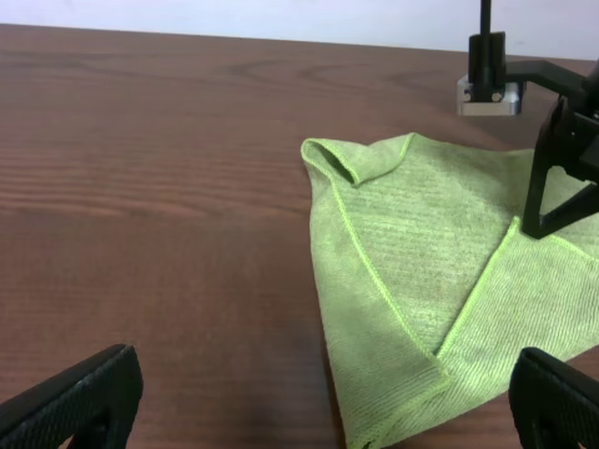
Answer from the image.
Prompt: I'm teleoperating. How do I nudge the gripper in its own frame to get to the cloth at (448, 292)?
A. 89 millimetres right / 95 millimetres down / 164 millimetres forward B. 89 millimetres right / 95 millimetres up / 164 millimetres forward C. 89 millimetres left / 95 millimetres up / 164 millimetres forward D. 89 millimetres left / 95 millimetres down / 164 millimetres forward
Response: A. 89 millimetres right / 95 millimetres down / 164 millimetres forward

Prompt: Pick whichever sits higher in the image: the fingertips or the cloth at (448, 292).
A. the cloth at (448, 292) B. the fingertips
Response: A. the cloth at (448, 292)

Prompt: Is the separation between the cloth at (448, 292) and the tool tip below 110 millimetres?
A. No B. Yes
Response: A. No

